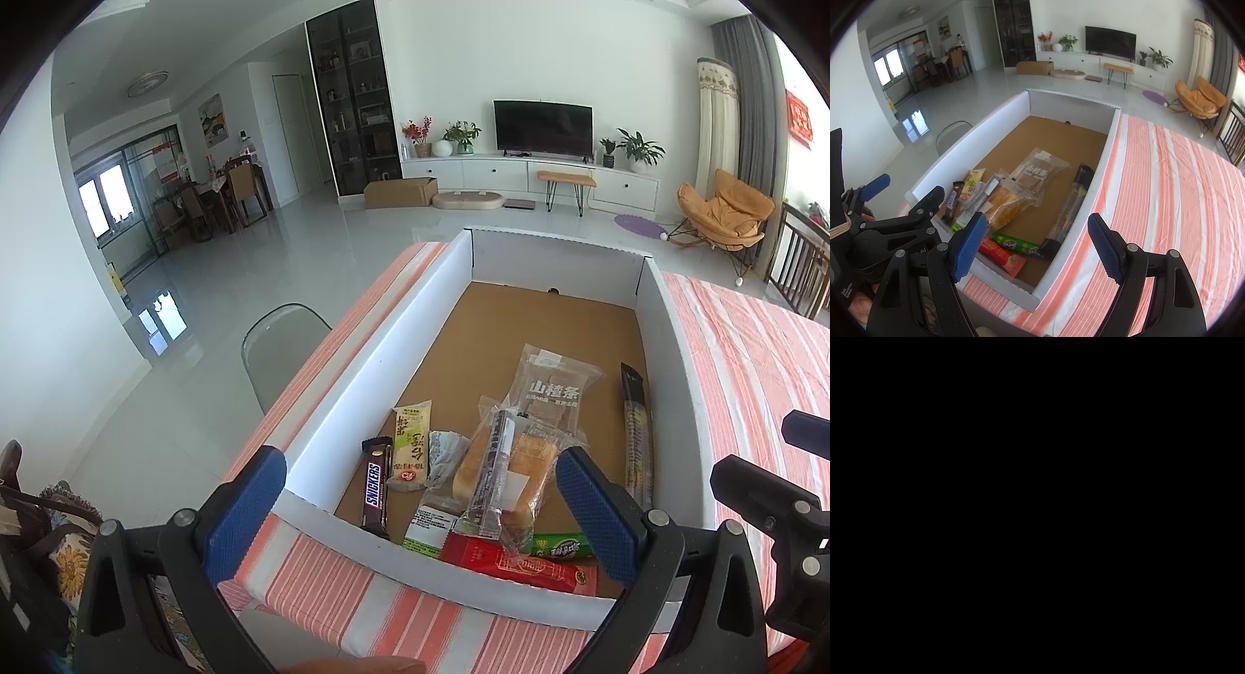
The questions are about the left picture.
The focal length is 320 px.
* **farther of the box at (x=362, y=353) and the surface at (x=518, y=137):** The surface at (x=518, y=137).
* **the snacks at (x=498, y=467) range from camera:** 23.0 cm.
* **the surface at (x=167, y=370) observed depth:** 145.0 cm.
